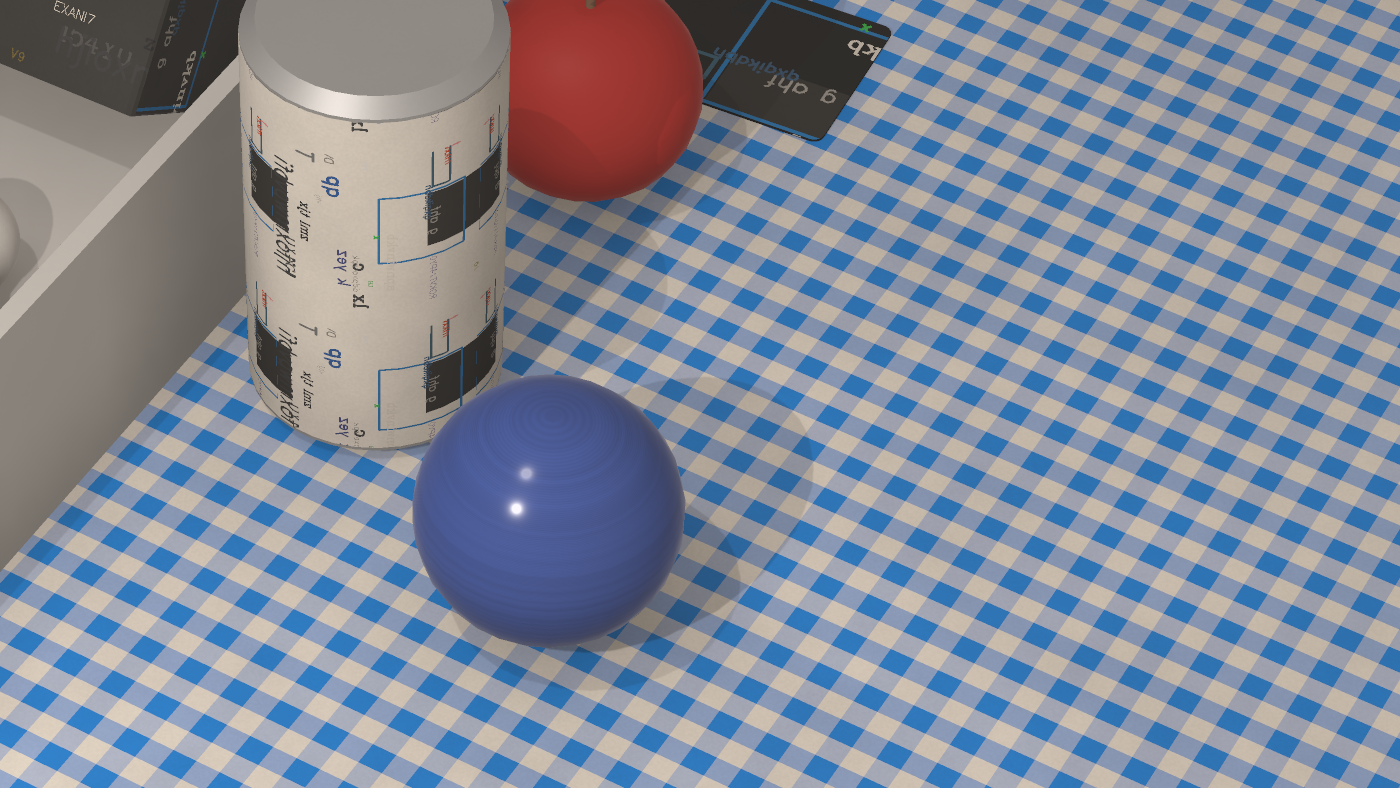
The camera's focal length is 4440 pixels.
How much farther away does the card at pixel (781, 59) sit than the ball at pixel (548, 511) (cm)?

By about 20.4 cm.

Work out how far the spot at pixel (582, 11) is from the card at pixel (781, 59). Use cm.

Estimated: 9.5 cm.

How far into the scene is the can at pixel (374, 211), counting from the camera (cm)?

I'd estimate 107.7 cm.

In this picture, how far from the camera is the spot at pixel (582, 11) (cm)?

Depth: 117.8 cm.

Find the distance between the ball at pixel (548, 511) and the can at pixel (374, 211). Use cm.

Around 8.8 cm, point to point.

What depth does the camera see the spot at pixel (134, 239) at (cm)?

I'd say 110.5 cm.

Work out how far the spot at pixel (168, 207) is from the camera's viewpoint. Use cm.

111.6 cm.

